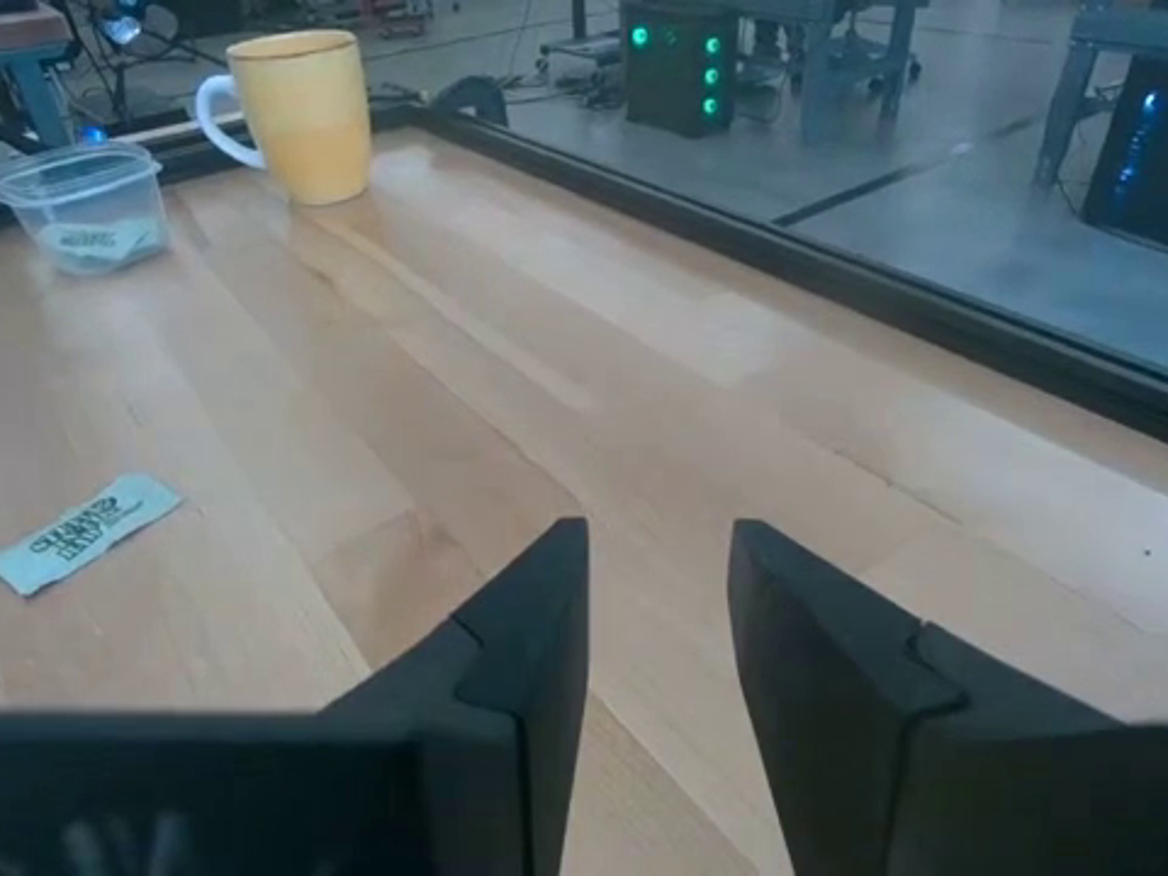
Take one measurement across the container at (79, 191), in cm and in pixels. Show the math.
Real size ≈ 8.1 cm
Edges: (71, 147), (86, 273)
Size in the image = √((86 - 71)² + (273 - 147)²) = 127 px
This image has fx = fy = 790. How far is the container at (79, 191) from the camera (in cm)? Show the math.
Distance from the camera = focal length × real size / size in the image = 790 × 8.1 / 127 = 50.4 cm
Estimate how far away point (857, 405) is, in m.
0.341
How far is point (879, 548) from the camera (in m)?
0.273
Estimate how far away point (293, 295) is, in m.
0.458
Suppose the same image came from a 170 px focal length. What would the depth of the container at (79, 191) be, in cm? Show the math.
Distance from the camera = focal length × real size / size in the image = 170 × 8.1 / 127 = 10.8 cm
